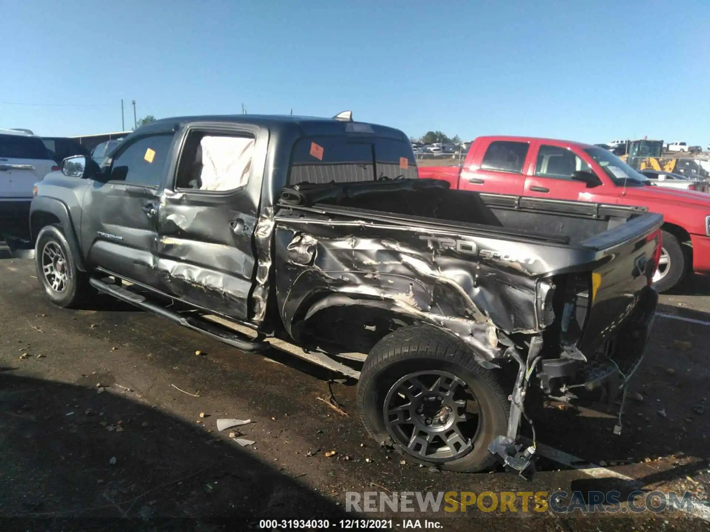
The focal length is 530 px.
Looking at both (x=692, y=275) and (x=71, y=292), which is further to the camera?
(x=692, y=275)

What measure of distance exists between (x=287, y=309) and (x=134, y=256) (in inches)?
74.4

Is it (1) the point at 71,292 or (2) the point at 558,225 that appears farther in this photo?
(1) the point at 71,292

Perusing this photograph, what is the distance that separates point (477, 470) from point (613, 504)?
2.41 ft

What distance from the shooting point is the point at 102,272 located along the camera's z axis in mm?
5219

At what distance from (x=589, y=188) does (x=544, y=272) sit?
5638mm

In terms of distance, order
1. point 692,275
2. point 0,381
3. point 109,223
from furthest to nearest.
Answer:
point 692,275
point 109,223
point 0,381

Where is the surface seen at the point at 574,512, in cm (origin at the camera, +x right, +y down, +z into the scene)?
(118, 133, 284)

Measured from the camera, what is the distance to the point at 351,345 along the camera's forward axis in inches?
144

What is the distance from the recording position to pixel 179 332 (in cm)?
527

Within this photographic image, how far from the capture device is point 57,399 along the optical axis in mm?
3848

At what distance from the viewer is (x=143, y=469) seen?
3080mm

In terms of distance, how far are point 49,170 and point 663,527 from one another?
9.94m

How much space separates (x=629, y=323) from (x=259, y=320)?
8.33ft

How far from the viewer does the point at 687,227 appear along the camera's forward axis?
6922mm

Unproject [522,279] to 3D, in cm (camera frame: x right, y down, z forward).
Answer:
(82, 7, 261)

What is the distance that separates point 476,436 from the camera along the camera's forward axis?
3.01 meters

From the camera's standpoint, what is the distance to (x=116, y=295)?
489cm

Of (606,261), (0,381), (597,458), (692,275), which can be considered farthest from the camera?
(692,275)

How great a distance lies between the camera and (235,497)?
2863 mm

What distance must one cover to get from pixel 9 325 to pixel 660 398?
5.99 metres

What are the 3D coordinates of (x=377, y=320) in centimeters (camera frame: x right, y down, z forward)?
(15, 36, 344)

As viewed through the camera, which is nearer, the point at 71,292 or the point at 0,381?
the point at 0,381
